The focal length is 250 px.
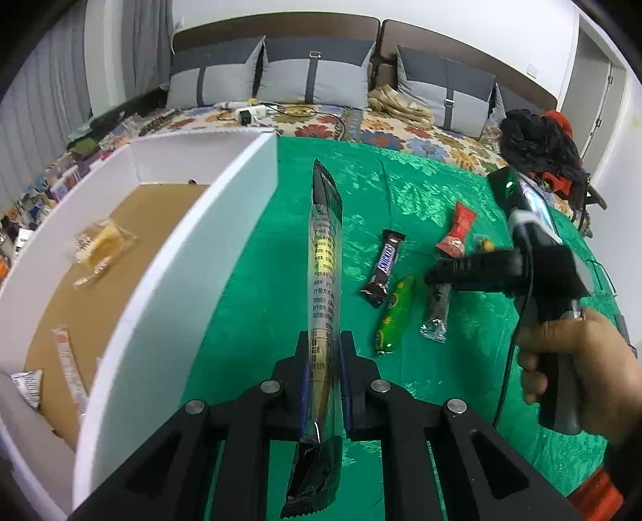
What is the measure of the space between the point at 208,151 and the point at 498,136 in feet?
4.420

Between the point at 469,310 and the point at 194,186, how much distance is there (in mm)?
463

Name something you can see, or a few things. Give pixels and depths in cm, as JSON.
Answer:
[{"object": "long glossy packet", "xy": [324, 288], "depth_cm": 10.2}, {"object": "white box", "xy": [181, 256], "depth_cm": 16.2}]

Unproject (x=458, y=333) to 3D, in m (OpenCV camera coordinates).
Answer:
(0.152, 0.066, 0.246)

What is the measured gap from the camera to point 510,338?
243 millimetres

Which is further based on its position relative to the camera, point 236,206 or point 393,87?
point 393,87

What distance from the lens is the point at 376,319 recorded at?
251 millimetres

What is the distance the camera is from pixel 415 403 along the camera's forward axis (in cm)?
6.5

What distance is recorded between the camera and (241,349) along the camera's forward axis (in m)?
0.219

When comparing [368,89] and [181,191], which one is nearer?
[181,191]

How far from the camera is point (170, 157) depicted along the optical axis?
33.4cm

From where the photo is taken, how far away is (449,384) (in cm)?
20.9

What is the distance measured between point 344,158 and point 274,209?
0.218 m

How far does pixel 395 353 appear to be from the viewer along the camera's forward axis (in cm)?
22.8

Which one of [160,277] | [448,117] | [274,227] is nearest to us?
[160,277]

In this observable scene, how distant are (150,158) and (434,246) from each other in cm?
51.0

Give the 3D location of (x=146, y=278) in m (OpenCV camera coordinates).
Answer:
(-0.121, 0.002, 0.137)

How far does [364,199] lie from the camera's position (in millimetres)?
381
